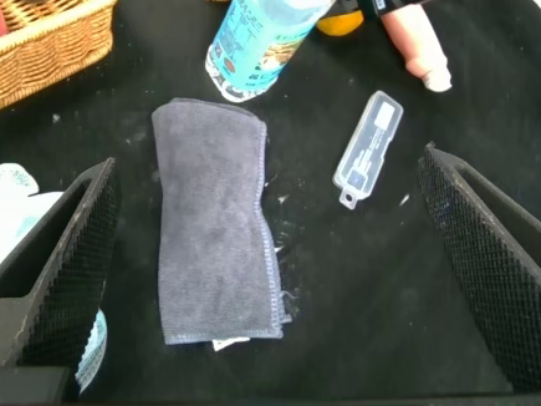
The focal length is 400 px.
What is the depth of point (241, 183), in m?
0.311
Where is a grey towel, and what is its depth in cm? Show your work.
Pixel: (221, 304)
Edge pixels: (211, 104), (224, 338)
Size in pixels = √((224 - 211)² + (338 - 104)²) = 234 px
True size ≈ 17.1 cm
Depth = focal length × true size / size in pixels = 400 × 17.1 / 234 = 29.2 cm
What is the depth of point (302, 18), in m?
0.287
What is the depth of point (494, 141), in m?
0.473
